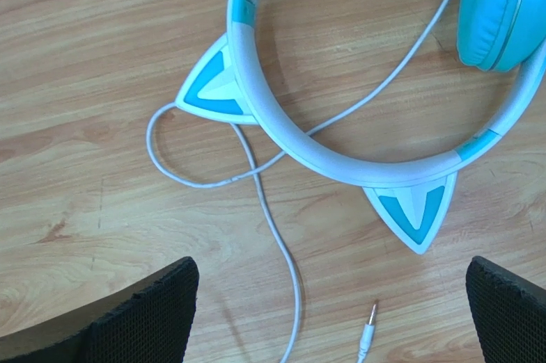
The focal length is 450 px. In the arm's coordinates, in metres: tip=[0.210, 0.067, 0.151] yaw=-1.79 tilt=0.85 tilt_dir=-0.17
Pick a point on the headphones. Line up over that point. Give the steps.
Headphones: at (523, 0)
Where the gripper would land: (351, 231)
Offset right in the image ≈ 0.084 m
Offset up in the image ≈ 0.112 m
Image right, in the arm's axes = (cos(yaw), sin(yaw)) = (cos(-1.79), sin(-1.79)) = (-0.217, -0.976)
Image up, in the arm's axes = (-sin(yaw), cos(yaw)) = (0.976, -0.217)
Move = offset right * image right + offset up * image up = 0.084 * (-0.217, -0.976) + 0.112 * (0.976, -0.217) = (0.091, -0.106) m
Goal = tip + move = (0.210, 0.067) + (0.091, -0.106) = (0.301, -0.039) m
Length of the move = sqrt(0.091^2 + (-0.106)^2) = 0.140 m
Lined up to begin with (within 0.02 m)? 0.140 >= 0.02, so no
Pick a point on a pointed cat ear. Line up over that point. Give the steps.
Pointed cat ear: at (210, 97)
Where the gripper would land: (351, 231)
Offset right in the image ≈ -0.079 m
Offset up in the image ≈ 0.081 m
Image right, in the arm's axes = (cos(yaw), sin(yaw)) = (cos(-1.79), sin(-1.79)) = (-0.217, -0.976)
Image up, in the arm's axes = (-sin(yaw), cos(yaw)) = (0.976, -0.217)
Move = offset right * image right + offset up * image up = -0.079 * (-0.217, -0.976) + 0.081 * (0.976, -0.217) = (0.096, 0.060) m
Goal = tip + move = (0.210, 0.067) + (0.096, 0.060) = (0.306, 0.127) m
Length of the move = sqrt(0.096^2 + 0.060^2) = 0.113 m
Lined up to begin with (within 0.02 m)? 0.113 >= 0.02, so no
